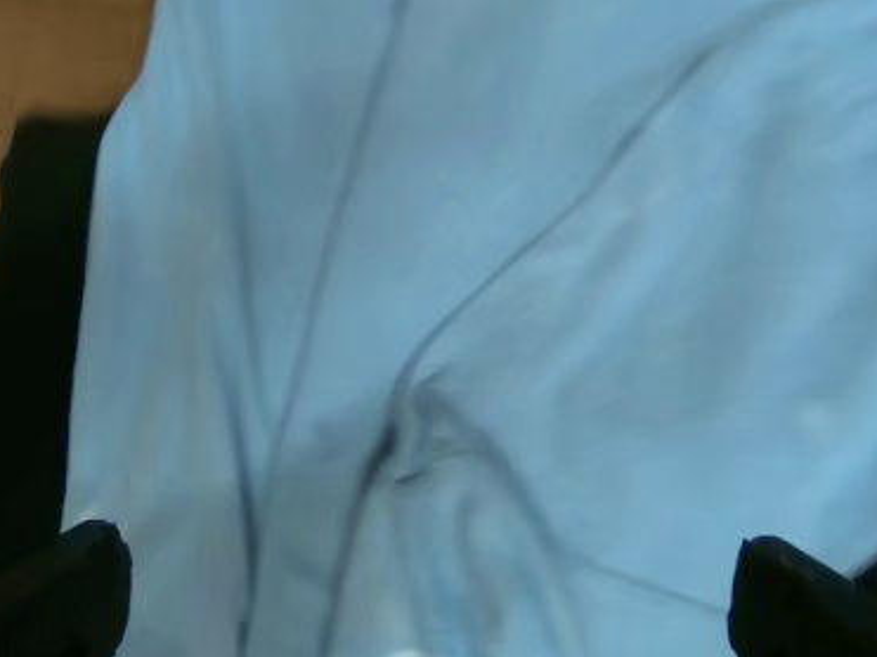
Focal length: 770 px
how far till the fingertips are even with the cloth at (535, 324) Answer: 5.0 in.
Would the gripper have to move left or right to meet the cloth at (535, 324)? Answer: Right.
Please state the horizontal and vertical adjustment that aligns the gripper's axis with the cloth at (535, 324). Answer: Right 1.2 in, down 1.4 in.
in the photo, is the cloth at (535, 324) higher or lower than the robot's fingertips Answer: Higher.
